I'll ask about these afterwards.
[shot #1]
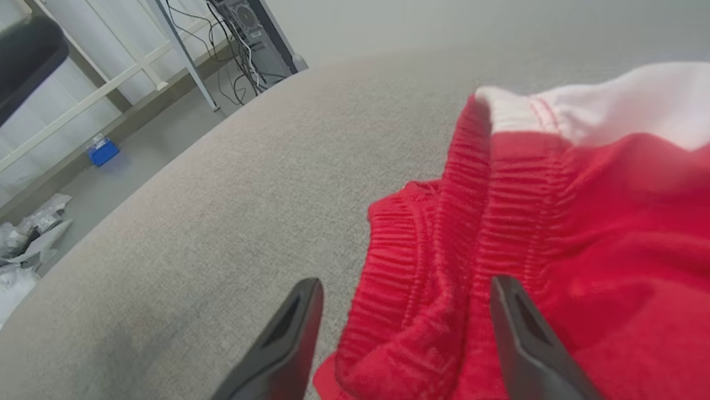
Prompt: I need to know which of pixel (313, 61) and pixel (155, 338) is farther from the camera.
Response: pixel (313, 61)

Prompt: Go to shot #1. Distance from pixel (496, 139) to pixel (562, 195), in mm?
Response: ~22 mm

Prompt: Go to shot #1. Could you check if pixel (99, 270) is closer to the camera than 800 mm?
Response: yes

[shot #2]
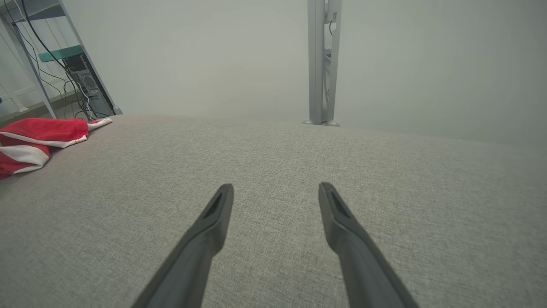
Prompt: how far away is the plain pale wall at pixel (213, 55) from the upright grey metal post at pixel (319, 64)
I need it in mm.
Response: ~331 mm

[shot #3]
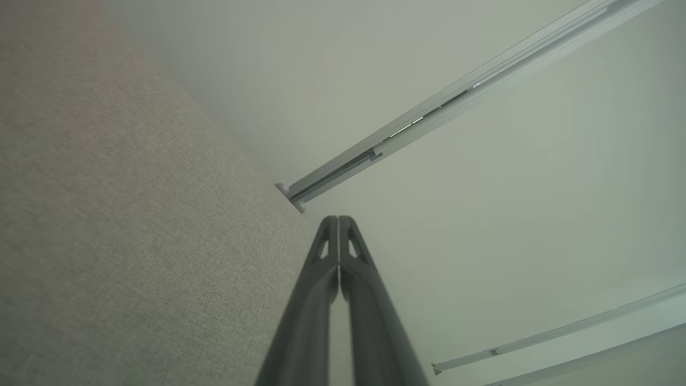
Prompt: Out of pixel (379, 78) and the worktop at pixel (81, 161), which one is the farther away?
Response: pixel (379, 78)

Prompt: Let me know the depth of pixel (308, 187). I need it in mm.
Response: ~738 mm

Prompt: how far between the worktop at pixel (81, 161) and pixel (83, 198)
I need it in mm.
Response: ~30 mm

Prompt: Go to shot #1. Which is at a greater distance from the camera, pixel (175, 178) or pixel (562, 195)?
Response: pixel (175, 178)

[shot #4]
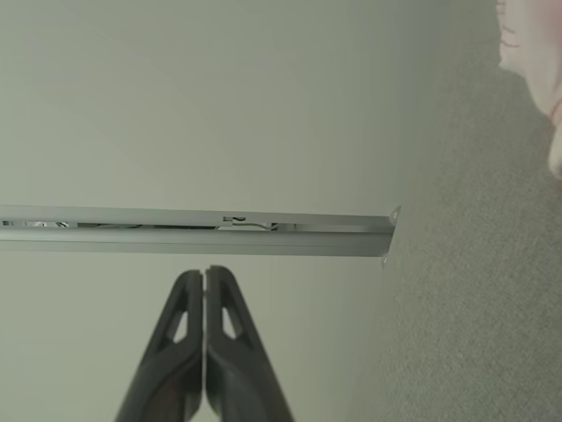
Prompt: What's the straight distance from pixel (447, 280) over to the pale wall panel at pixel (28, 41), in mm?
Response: ~564 mm

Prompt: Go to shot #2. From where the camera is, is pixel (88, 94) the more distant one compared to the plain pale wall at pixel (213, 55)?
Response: yes

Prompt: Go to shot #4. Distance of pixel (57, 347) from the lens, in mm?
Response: ~783 mm

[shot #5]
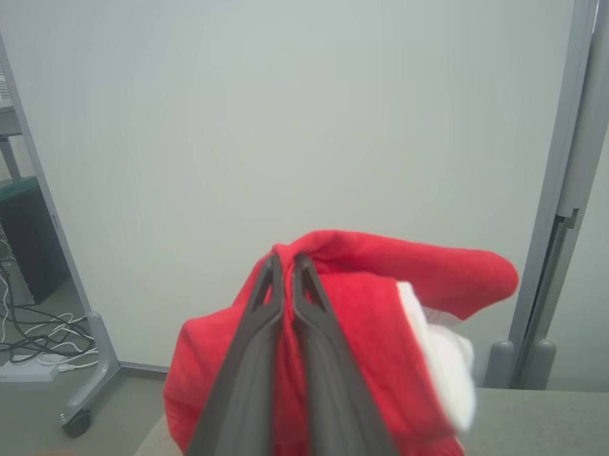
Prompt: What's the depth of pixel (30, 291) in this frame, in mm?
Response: ~1274 mm

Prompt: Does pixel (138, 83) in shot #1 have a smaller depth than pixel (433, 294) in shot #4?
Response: no

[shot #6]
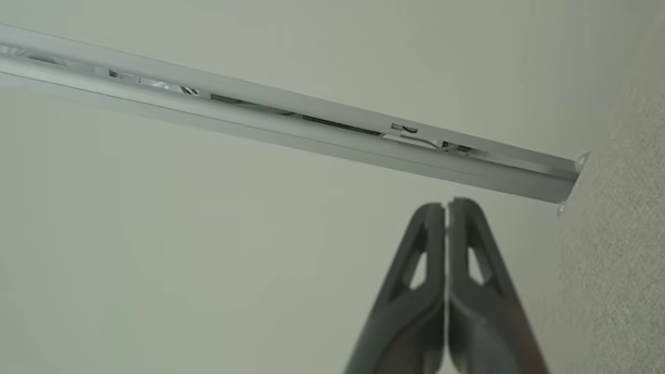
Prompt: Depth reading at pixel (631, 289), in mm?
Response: ~274 mm

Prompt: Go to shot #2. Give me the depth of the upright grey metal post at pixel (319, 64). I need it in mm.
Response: ~546 mm

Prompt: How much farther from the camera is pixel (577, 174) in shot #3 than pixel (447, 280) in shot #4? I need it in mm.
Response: 384 mm

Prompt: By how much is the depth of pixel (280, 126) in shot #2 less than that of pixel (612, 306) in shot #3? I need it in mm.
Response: 590 mm

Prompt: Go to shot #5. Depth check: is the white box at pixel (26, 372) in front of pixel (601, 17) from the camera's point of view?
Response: no

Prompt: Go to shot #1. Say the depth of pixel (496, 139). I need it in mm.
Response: ~105 mm

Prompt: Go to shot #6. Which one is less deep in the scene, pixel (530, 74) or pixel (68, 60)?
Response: pixel (530, 74)

